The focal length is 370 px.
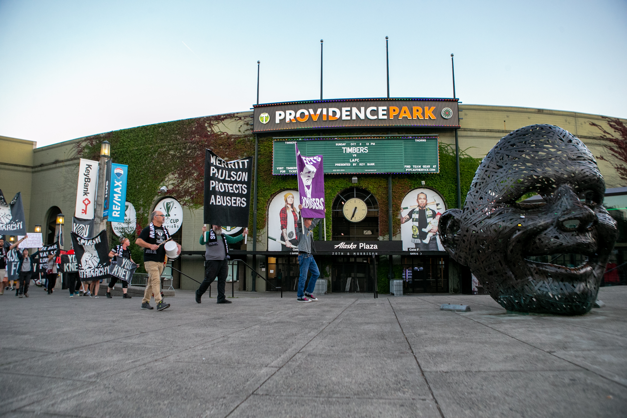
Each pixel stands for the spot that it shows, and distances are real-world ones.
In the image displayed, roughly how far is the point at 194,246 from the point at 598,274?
20.7 metres

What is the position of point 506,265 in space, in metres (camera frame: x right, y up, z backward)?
(2.57, -0.76, -4.92)

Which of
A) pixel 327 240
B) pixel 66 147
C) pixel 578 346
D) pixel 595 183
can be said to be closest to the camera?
pixel 578 346

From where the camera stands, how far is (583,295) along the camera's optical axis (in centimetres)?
456

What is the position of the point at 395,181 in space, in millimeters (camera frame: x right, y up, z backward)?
(4700, 1562, -21156)

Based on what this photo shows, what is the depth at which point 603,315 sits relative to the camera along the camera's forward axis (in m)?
4.68

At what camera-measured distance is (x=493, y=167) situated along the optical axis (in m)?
5.35

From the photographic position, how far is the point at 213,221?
823 centimetres

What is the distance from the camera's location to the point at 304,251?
29.1 ft

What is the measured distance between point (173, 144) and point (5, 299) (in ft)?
50.9

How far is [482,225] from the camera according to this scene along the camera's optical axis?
5.08 metres

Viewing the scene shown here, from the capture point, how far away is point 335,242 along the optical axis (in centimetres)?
2000

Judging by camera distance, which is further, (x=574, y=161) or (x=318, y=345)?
(x=574, y=161)

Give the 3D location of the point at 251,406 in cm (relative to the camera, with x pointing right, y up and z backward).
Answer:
(-31, -100, -188)

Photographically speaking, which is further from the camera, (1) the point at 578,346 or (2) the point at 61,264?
(2) the point at 61,264

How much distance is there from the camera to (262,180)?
72.5 ft

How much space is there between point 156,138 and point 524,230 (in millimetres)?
23830

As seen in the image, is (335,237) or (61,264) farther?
(335,237)

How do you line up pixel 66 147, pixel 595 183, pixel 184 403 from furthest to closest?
1. pixel 66 147
2. pixel 595 183
3. pixel 184 403

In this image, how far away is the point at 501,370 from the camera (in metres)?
2.36

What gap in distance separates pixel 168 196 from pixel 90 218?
5.00 metres

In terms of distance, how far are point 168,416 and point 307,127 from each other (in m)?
20.3

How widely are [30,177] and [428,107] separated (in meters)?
29.1
